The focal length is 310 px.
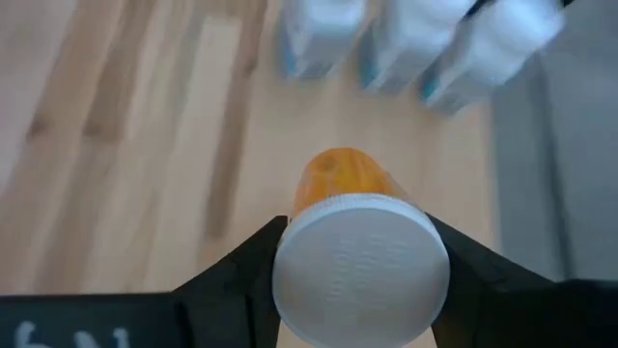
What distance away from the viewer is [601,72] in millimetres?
1151

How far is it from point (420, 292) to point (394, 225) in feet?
0.063

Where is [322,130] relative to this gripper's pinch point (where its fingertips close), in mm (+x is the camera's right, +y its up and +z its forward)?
(-3, 50, 114)

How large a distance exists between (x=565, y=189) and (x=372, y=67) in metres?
1.220

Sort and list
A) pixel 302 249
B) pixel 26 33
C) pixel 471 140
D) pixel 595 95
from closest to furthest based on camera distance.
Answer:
pixel 302 249 → pixel 471 140 → pixel 26 33 → pixel 595 95

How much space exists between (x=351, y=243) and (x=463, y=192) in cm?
20.0

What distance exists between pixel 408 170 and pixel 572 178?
1.172 meters

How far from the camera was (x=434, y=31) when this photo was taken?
0.182m

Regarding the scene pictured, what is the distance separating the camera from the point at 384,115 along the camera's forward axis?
0.242 meters

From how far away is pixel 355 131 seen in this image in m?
0.231

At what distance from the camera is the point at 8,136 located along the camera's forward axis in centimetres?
29.6

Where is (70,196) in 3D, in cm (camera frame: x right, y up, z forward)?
(-23.1, -2.0, 29.8)

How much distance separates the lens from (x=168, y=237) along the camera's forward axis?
31.2 cm

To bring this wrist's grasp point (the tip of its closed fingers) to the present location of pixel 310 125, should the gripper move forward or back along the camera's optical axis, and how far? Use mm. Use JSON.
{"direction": "forward", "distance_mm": 113}

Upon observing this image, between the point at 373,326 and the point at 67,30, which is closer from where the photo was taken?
the point at 373,326

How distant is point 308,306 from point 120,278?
11.22 inches

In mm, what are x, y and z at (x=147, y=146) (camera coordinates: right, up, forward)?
(-173, 31, 329)

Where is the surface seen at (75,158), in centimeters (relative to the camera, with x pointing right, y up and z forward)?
(-23.4, 1.8, 30.8)

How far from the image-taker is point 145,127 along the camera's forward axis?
0.334 m

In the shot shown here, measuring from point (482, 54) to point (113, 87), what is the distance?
1.149 feet

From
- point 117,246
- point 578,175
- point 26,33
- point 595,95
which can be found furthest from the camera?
point 595,95

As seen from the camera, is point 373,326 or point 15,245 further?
point 15,245

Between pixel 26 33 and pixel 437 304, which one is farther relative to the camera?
pixel 26 33

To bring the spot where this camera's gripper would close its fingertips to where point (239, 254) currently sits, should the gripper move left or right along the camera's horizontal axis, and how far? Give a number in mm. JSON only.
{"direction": "left", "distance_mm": 28}

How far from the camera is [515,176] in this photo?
104.5 cm

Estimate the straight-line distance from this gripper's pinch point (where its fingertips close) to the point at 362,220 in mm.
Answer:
36

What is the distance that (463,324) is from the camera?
6.8 centimetres
